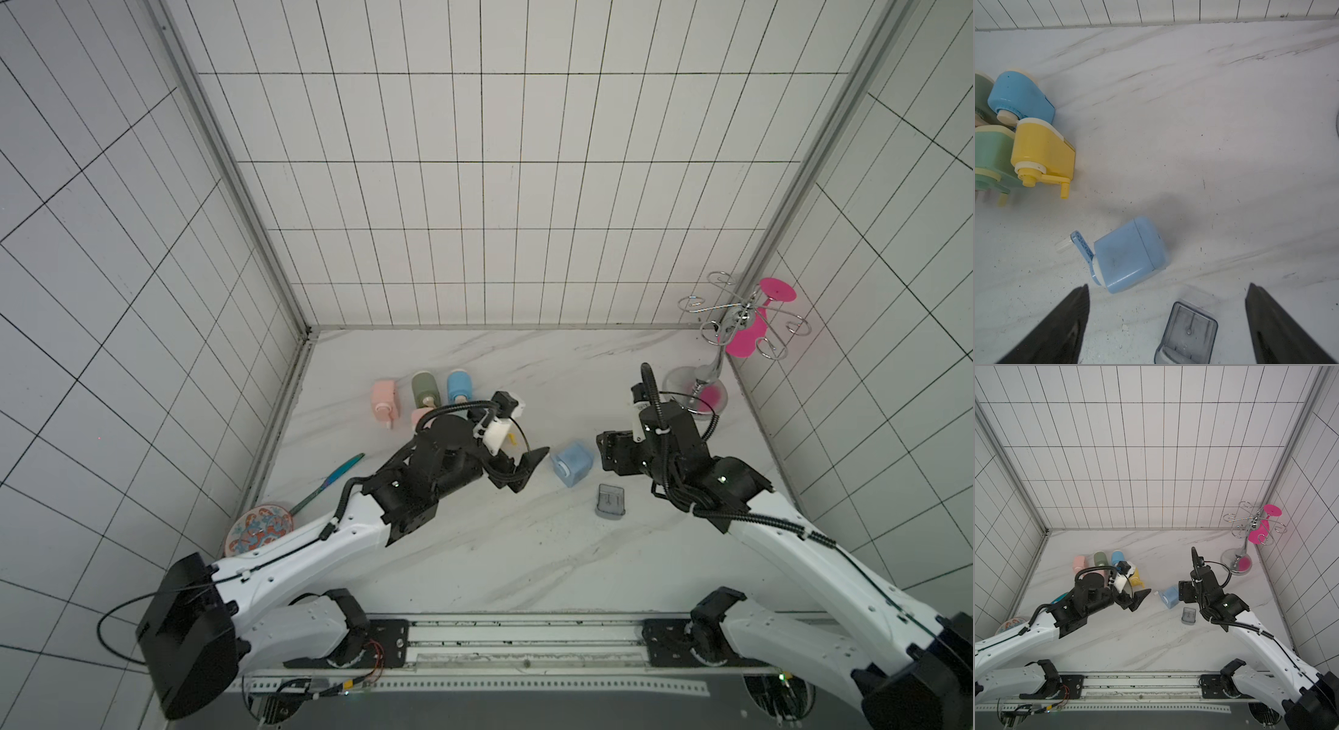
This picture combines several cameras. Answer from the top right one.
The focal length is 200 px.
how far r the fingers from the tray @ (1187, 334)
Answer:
Approx. 185 millimetres
